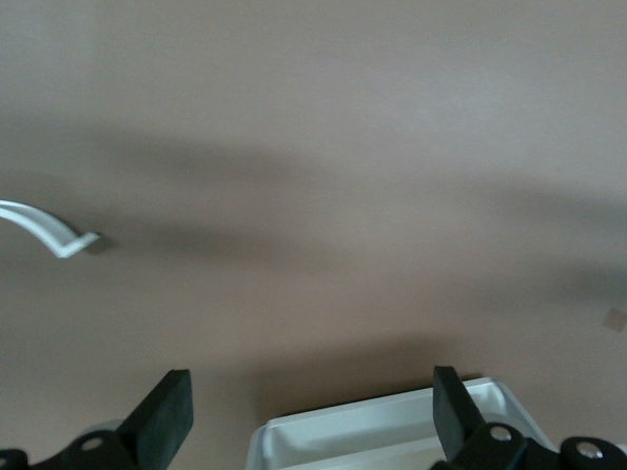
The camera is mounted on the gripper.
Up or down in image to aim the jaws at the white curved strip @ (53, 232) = Up
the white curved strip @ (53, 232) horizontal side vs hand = Left
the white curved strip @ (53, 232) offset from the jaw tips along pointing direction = 206 millimetres
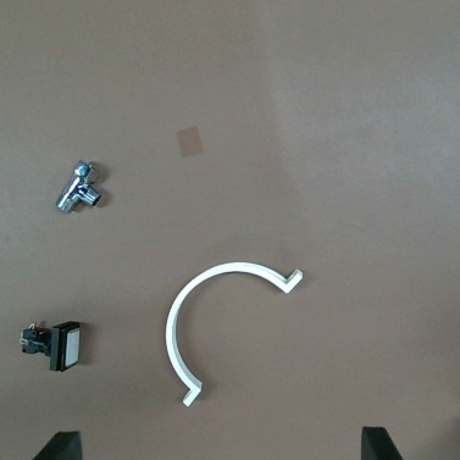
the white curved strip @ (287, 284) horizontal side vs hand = Right
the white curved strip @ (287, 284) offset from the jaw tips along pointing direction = 359 millimetres
